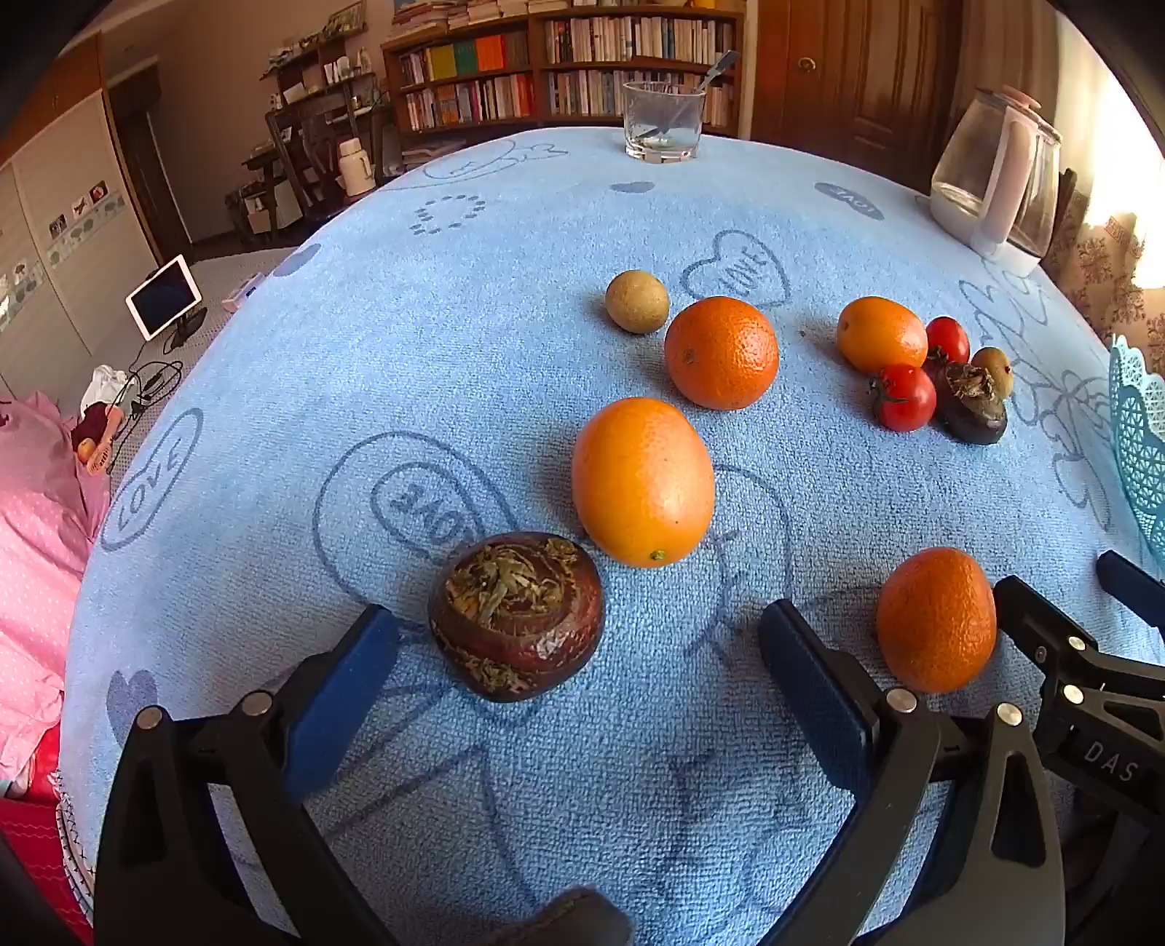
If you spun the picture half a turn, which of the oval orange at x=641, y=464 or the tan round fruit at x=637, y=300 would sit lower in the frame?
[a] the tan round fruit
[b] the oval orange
[a]

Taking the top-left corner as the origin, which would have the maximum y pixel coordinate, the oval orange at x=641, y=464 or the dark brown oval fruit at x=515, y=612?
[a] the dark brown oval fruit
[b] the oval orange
[a]

